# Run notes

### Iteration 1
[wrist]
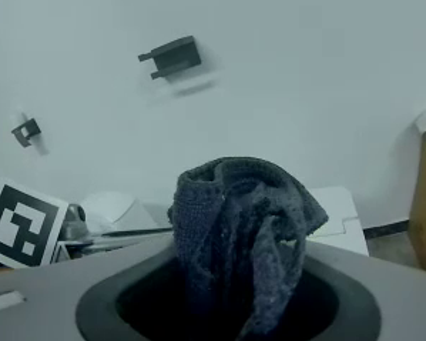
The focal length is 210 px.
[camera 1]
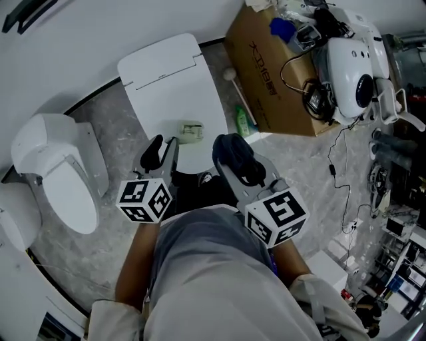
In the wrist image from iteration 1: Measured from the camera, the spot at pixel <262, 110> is 72.0cm away.
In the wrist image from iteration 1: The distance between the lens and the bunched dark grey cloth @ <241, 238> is 8.5cm.

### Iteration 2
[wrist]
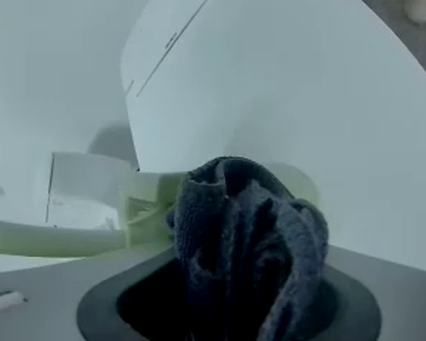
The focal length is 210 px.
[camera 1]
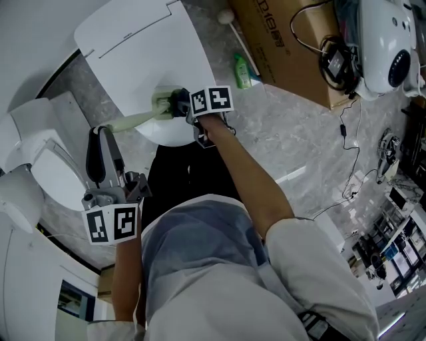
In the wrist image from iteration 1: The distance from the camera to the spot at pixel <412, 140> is 61.7cm.
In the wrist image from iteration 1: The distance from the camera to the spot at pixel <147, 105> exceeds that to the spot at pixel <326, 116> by 16.9cm.
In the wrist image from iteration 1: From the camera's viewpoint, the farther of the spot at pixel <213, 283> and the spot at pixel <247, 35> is the spot at pixel <247, 35>.
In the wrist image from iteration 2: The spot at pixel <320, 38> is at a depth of 15.0cm.
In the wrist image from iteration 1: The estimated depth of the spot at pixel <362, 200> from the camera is 84.0cm.
